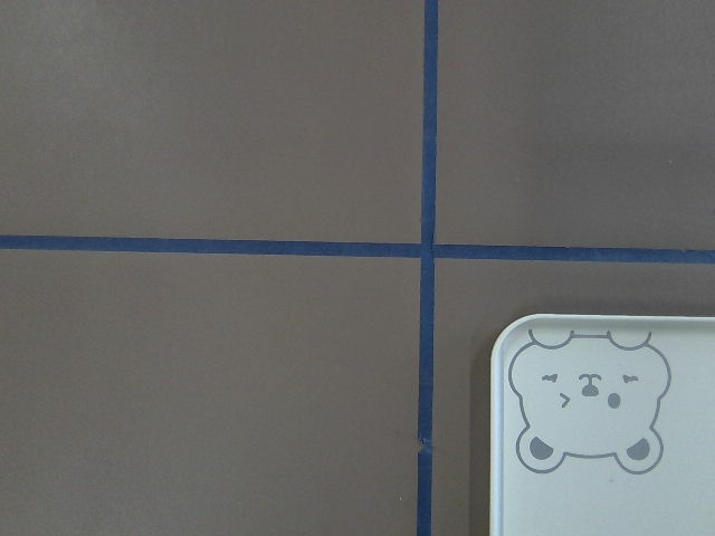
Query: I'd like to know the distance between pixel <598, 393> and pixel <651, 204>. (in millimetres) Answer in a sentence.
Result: Pixel <651, 204> lies at a distance from pixel <598, 393> of about 140 millimeters.
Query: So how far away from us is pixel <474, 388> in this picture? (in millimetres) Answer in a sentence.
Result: The depth of pixel <474, 388> is 364 millimeters.
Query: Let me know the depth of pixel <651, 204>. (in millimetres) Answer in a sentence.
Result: Relative to the camera, pixel <651, 204> sits at a depth of 370 millimeters.
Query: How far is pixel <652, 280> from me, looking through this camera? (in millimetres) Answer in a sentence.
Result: The distance between the lens and pixel <652, 280> is 368 millimeters.
